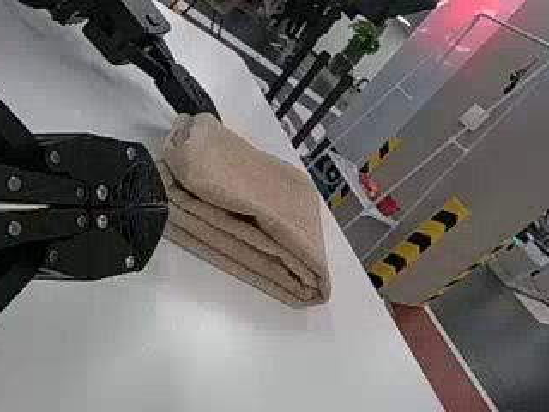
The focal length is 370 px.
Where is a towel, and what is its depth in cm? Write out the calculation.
Position in the image: (244, 198)
Edges: (159, 160), (325, 254)
Size in the image = √((325 - 159)² + (254 - 160)²) = 191 px
Actual size ≈ 16.7 cm
Depth = focal length · actual size / size in the image = 370 · 16.7 / 191 = 32.4 cm
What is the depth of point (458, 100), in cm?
216.0
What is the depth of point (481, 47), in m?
2.157
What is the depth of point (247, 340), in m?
0.285
